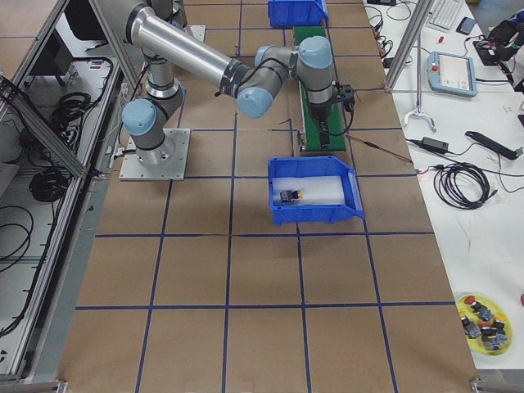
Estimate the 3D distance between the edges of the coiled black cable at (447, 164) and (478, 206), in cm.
20.7
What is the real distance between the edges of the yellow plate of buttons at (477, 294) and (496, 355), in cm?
18.0
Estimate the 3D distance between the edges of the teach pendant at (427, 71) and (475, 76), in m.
0.231
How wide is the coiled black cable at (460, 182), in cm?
21.7
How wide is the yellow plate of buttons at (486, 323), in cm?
16.8
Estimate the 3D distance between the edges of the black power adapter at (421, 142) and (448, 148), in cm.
11.1
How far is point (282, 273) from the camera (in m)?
0.995
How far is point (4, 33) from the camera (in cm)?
158.8
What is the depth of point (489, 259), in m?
1.081
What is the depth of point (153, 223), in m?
1.086
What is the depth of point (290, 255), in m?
1.026
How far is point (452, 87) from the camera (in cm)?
147.9
